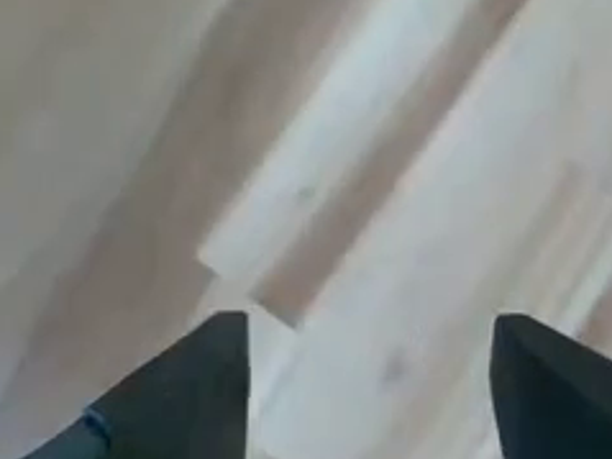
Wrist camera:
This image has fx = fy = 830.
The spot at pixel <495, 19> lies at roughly 0.307 m from the camera.
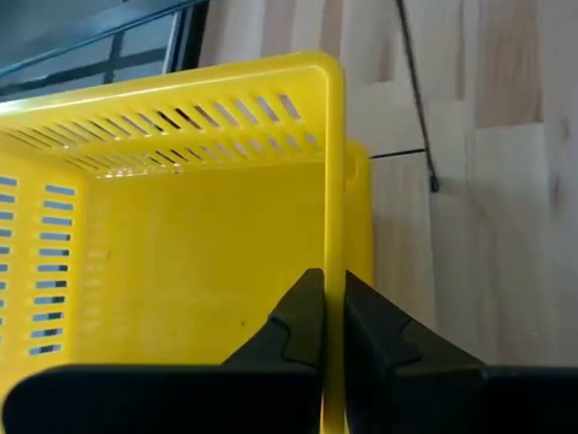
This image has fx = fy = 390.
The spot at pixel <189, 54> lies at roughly 0.366 m from the camera.
